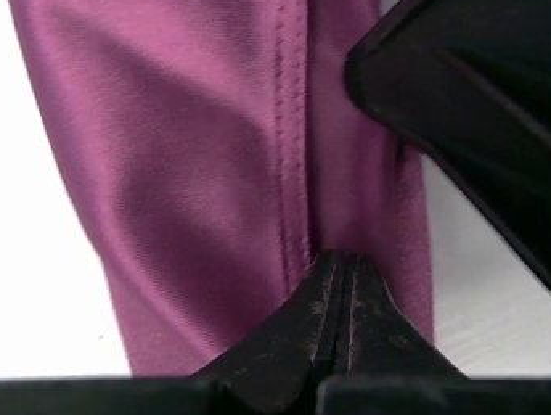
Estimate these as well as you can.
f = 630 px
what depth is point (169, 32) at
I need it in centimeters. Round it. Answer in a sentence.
Point (169, 32) lies at roughly 14 centimeters from the camera.
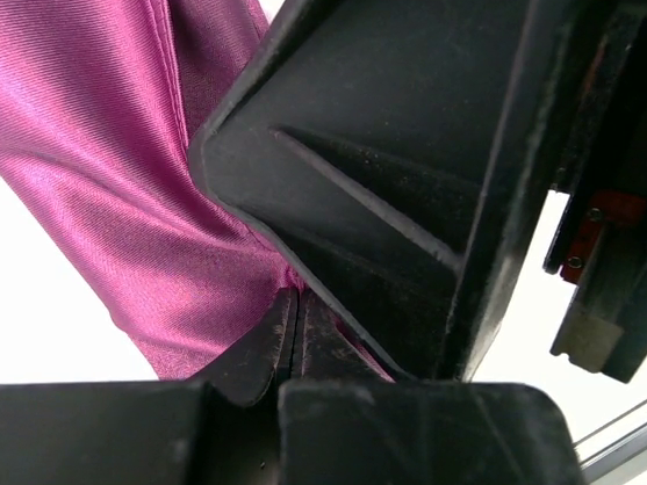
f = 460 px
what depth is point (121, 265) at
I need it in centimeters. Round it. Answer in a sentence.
Point (121, 265) lies at roughly 14 centimeters from the camera.
